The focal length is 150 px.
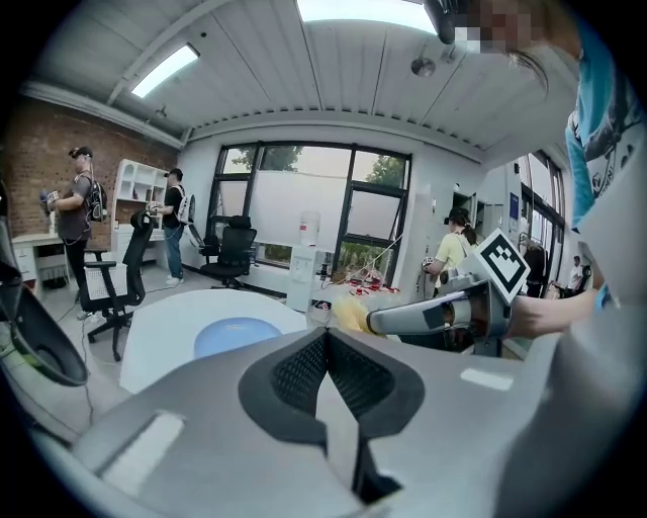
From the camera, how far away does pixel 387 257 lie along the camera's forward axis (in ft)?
7.496

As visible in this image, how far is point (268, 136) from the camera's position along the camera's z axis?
201.8 cm

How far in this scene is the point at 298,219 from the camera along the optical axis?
232.8 cm

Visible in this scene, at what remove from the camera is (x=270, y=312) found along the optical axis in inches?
23.36

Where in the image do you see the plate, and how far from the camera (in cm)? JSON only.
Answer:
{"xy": [235, 335], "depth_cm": 38.4}

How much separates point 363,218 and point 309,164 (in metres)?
1.209

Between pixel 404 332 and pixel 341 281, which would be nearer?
pixel 404 332

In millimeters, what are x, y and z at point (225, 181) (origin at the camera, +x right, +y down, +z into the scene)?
(-1872, -1402, 2398)

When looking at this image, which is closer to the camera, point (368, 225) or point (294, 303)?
point (294, 303)

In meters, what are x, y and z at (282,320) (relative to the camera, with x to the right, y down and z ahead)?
(-0.169, 0.249, 0.558)

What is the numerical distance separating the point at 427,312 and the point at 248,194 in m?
2.808

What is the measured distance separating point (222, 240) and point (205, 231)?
96.2 centimetres

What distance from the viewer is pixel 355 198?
87.87 inches

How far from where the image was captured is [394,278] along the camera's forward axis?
85.90 inches

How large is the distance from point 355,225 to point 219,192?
257.5 cm

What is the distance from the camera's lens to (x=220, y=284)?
6.918 ft

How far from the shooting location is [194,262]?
228.5cm
